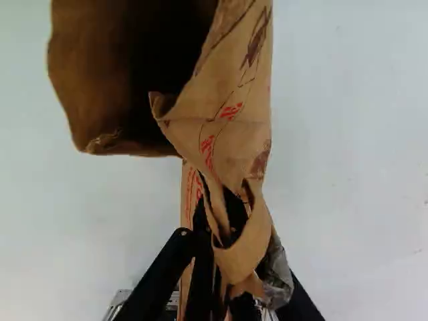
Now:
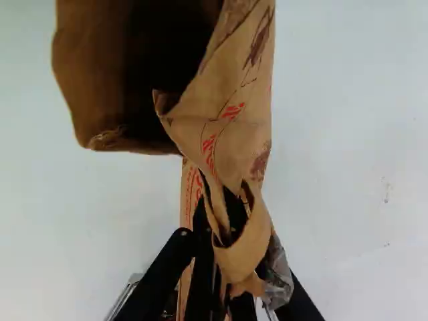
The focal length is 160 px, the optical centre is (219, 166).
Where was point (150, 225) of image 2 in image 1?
[136, 233]
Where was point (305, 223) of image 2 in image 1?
[328, 229]
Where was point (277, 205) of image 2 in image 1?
[294, 208]
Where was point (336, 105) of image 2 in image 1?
[382, 76]
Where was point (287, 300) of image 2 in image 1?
on the gripper
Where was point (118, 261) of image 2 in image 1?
[102, 273]
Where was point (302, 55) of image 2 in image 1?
[341, 0]
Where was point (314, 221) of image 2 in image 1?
[338, 227]
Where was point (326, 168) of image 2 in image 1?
[361, 162]
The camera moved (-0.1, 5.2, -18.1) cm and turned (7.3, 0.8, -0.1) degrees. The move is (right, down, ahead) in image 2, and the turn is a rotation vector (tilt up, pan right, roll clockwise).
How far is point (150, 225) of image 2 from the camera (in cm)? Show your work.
Match in image 1: (136, 233)
Lens distortion: small
Corrected for the turn = (136, 233) rotated by (-7.3, -0.8, 0.1) degrees = (127, 259)
Parallax in y = 259 - 225 = 34 px
Pixels from centre = 259 - 166 = 93 px
Depth = (focal length · move down - pixels from centre · move ahead) / parallax = (160 · 5.2 - 93 · (-18.1)) / 34 = (832 - (-1683.3)) / 34 = 2515.3 / 34 = 74.0 cm
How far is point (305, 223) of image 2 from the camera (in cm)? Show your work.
Match in image 1: (328, 229)
Lens distortion: small
Corrected for the turn = (328, 229) rotated by (-7.3, -0.8, 0.1) degrees = (331, 253)
Parallax in y = 253 - 223 = 30 px
Pixels from centre = 253 - 166 = 87 px
Depth = (focal length · move down - pixels from centre · move ahead) / parallax = (160 · 5.2 - 87 · (-18.1)) / 30 = (832 - (-1574.7)) / 30 = 2406.7 / 30 = 80.2 cm
